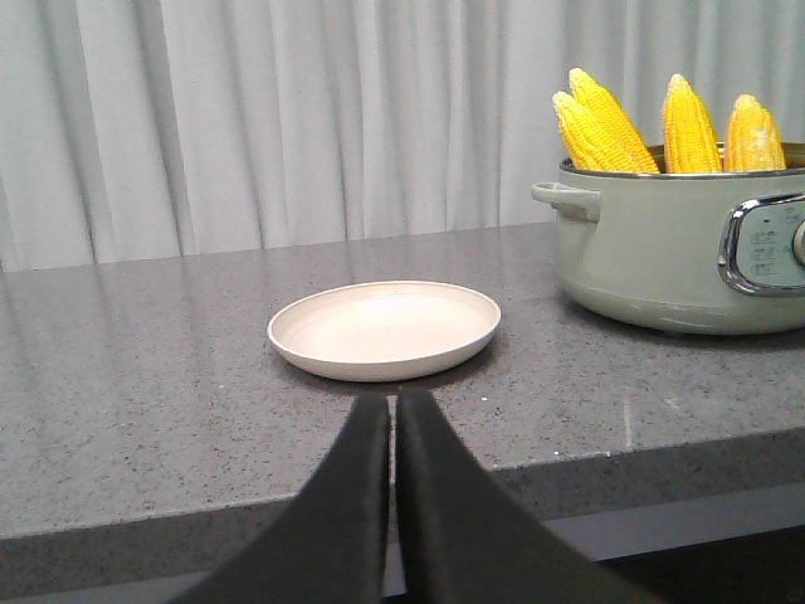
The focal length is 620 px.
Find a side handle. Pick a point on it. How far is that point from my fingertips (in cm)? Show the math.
Where the fingertips would meet: pixel (389, 430), depth ≈ 12.0 cm
Side handle: pixel (576, 204), depth ≈ 50.6 cm
Ahead = object depth - fingertip depth = 50.6 - 12.0 = 38.6 cm
Right of the fingertips ≈ 15.2 cm
Down from the fingertips ≈ -8.7 cm
Distance = √(ahead² + right² + down²) = √(38.6² + 15.2² + (-8.7)²) = 42.4 cm
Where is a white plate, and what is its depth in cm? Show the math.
Pixel: (386, 330)
Opposite edges: (267, 330), (494, 330)
Span in pixels = 494 - 267 = 227 px
True span ≈ 18.5 cm
Distance from the camera = focal length × true span / span in pixels = 620 × 18.5 / 227 = 50.5 cm
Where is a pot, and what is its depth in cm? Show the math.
Pixel: (669, 252)
Opposite edges: (668, 174), (679, 331)
Span in pixels = √((679 - 668)² + (331 - 174)²) = 157 px
True span ≈ 12.2 cm
Distance from the camera = focal length × true span / span in pixels = 620 × 12.2 / 157 = 48.2 cm
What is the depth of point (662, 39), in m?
0.95
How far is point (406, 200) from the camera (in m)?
0.97
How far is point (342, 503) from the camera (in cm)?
7.8
